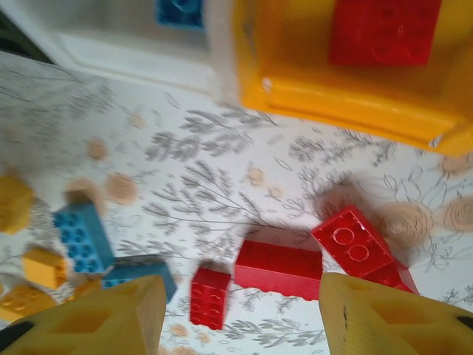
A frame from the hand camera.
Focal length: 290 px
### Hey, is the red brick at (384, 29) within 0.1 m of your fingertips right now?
No

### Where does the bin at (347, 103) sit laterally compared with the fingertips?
Right 0.052 m

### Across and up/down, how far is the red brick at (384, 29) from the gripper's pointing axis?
Right 0.072 m, up 0.078 m

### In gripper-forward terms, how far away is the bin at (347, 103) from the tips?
0.072 m

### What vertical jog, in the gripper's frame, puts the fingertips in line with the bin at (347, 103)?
Up 0.045 m

